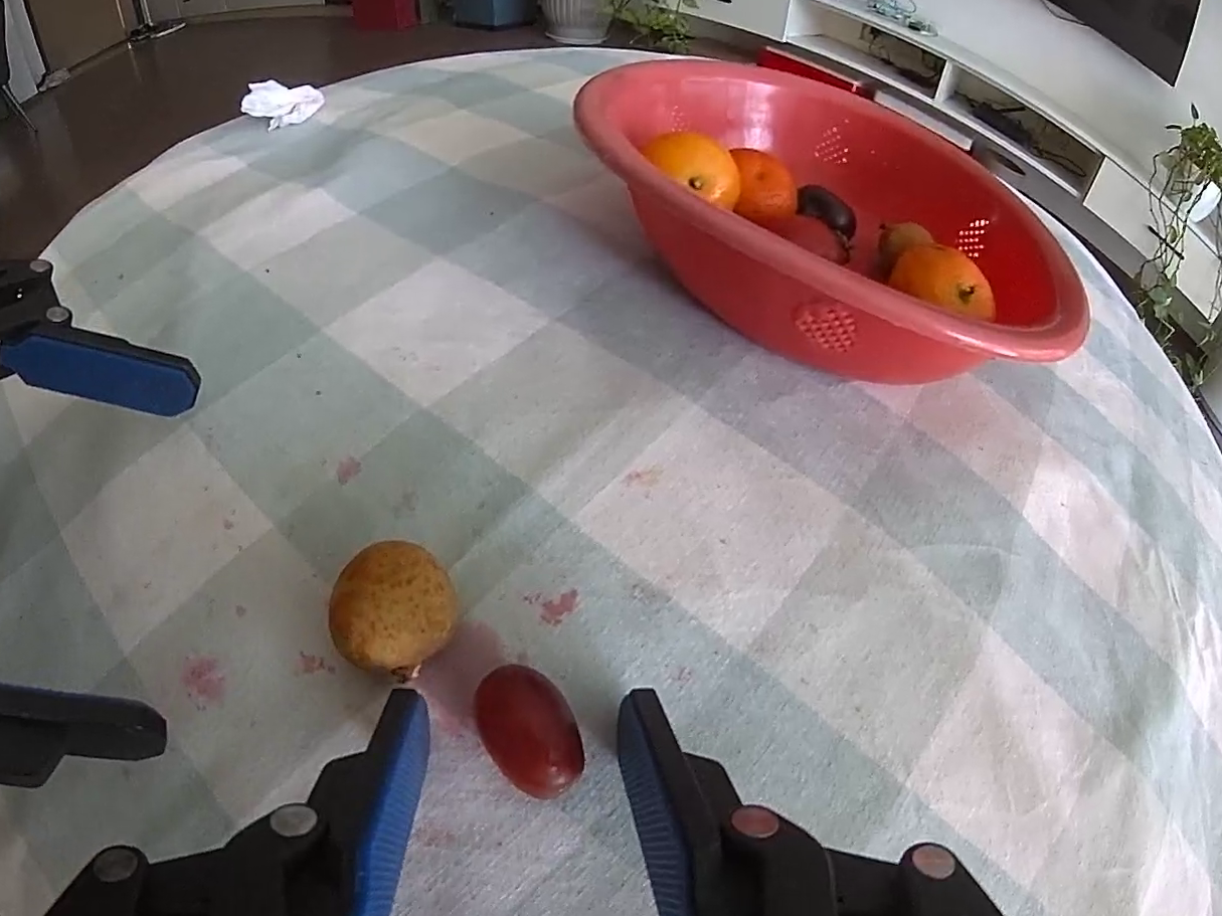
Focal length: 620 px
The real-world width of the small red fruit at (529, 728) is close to 1.9 cm.
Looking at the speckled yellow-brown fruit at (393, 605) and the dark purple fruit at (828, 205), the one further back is the dark purple fruit.
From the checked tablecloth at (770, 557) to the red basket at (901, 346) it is 7.2 cm.
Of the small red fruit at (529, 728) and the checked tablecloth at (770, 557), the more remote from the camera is the checked tablecloth.
